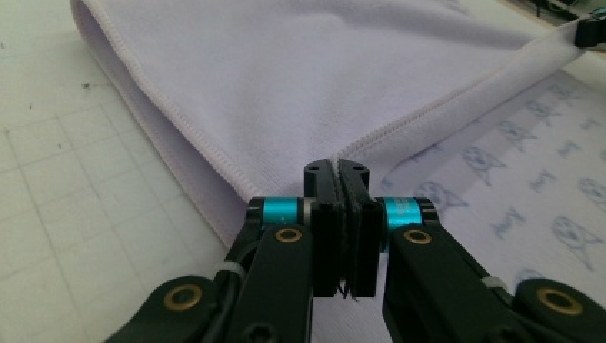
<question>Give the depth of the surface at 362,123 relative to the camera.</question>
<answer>roughly 191mm</answer>
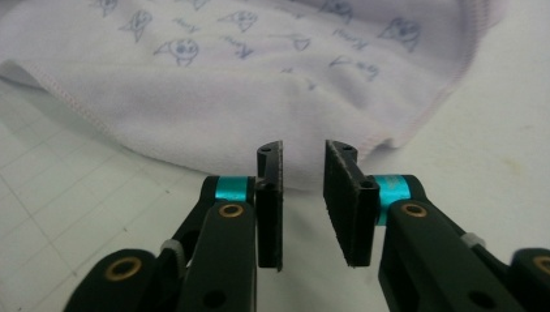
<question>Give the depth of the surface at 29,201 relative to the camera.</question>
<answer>roughly 134mm</answer>
